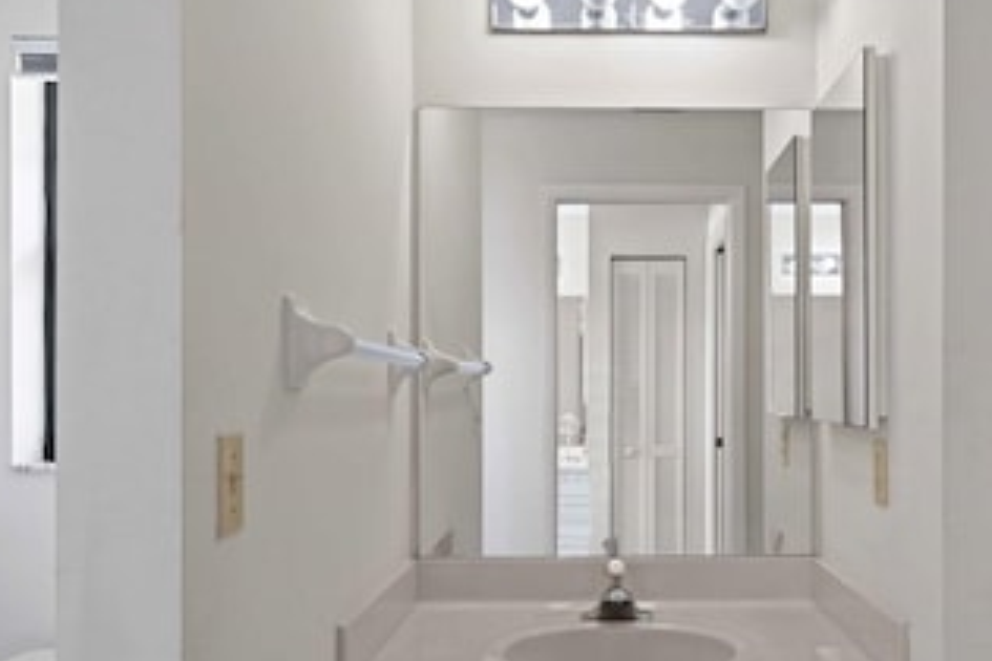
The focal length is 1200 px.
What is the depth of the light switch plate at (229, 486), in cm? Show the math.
Endpoints: (229, 433), (229, 538)
True size ≈ 12.1 cm
Size in the image = 538 − 433 = 105 px
Distance from the camera = focal length × true size / size in the image = 1200 × 12.1 / 105 = 138.3 cm
